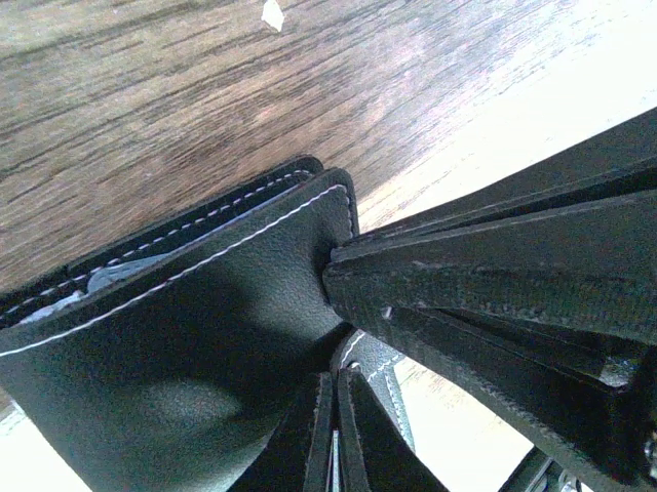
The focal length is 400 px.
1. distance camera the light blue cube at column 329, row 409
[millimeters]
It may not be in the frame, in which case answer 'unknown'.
unknown
2. Is the separation between point column 185, row 223 and the camera under 100 millimetres? Return a boolean.
true
